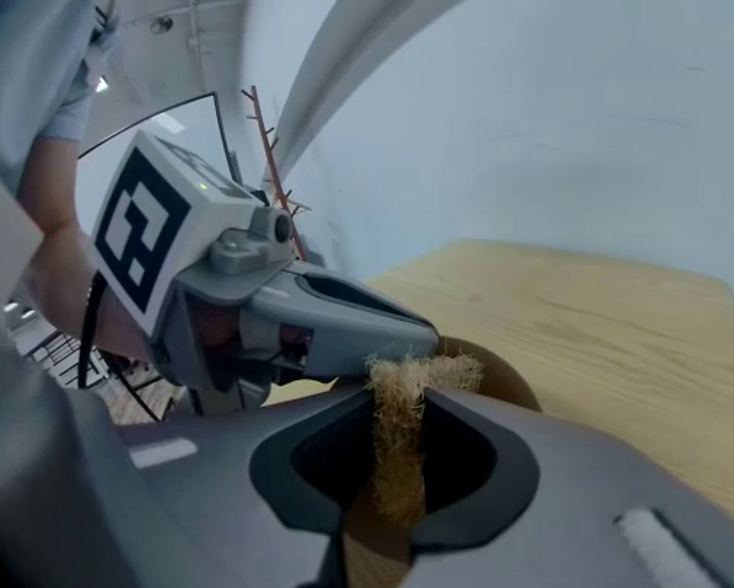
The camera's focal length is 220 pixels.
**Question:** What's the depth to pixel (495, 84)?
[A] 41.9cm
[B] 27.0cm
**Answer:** [B] 27.0cm

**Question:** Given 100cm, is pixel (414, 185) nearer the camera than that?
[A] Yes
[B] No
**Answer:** [A] Yes

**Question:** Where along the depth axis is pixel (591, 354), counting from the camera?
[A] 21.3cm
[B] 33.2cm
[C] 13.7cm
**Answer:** [C] 13.7cm

